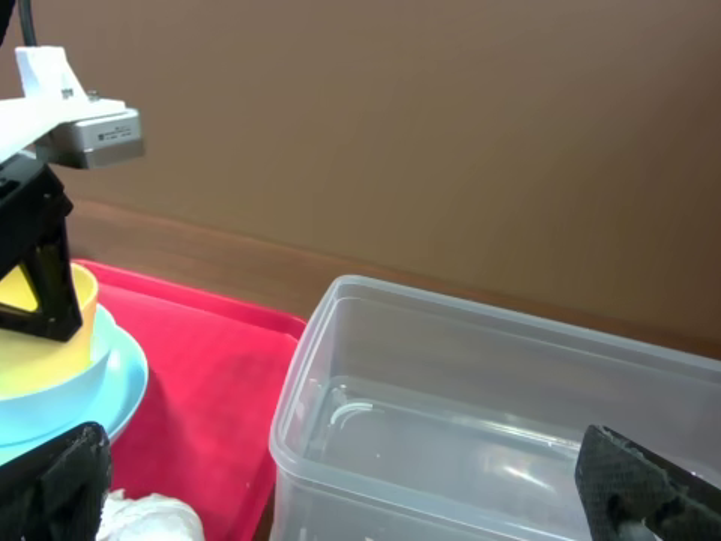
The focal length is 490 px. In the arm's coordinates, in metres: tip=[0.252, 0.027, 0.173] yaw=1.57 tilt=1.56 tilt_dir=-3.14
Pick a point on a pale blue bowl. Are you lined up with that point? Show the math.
Pale blue bowl: pixel (3, 406)
Spot straight below the gripper: below the image
Offset right in the image ≈ -0.161 m
Offset up in the image ≈ 0.130 m
Image right, in the arm's axes = (cos(yaw), sin(yaw)) = (cos(1.57), sin(1.57)) = (0.001, 1.000)
Image up, in the arm's axes = (-sin(yaw), cos(yaw)) = (-1.000, 0.001)
Move = offset right · image right + offset up · image up = -0.161 · (0.001, 1.000) + 0.130 · (-1.000, 0.001) = (-0.130, -0.161) m
Target = tip + move = (0.252, 0.027) + (-0.130, -0.161) = (0.122, -0.134) m
Length of the move = √((-0.130)² + (-0.161)²) = 0.207 m
Lined up (within 0.02 m)? 0.207 ≥ 0.02, so no
